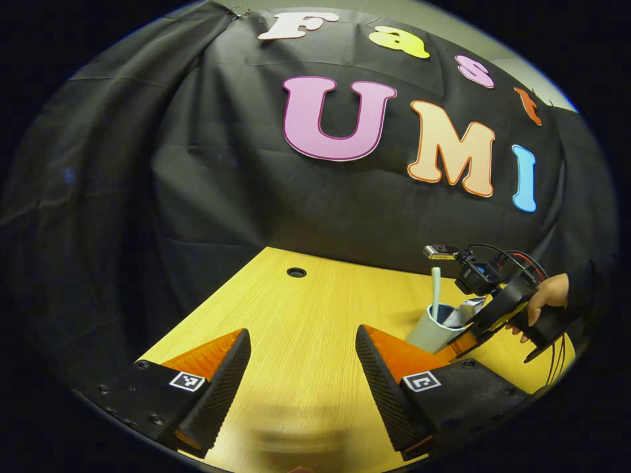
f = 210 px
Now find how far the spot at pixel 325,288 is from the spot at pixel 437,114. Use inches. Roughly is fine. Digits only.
27
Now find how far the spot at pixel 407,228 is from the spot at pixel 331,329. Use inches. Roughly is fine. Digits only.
17
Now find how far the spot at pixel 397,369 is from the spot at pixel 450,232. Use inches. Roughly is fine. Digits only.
26
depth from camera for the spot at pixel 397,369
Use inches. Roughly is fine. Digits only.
3
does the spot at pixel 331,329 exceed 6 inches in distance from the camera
yes
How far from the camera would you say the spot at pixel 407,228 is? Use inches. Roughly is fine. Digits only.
24
